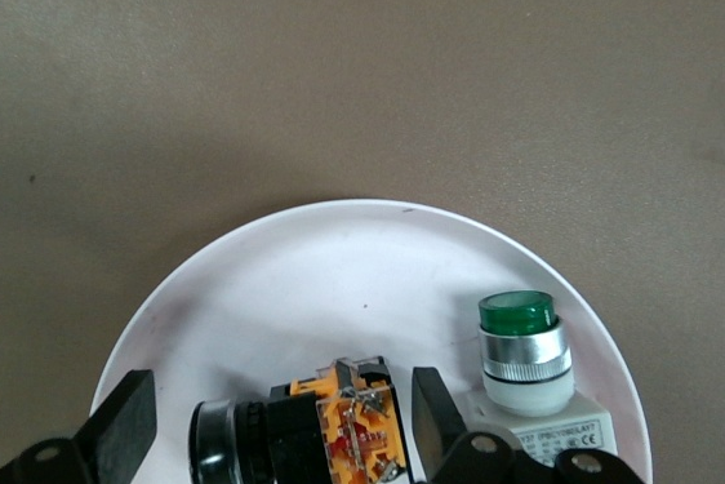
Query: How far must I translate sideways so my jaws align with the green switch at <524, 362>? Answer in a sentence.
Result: Compared with the fingertips, the green switch at <524, 362> sits off to the side by 7.4cm right.
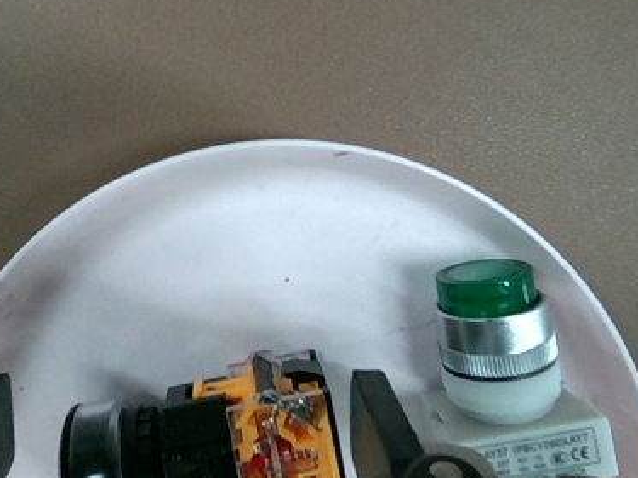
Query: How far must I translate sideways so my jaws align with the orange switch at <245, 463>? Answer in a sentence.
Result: Compared with the fingertips, the orange switch at <245, 463> sits off to the side by 1.5cm right.
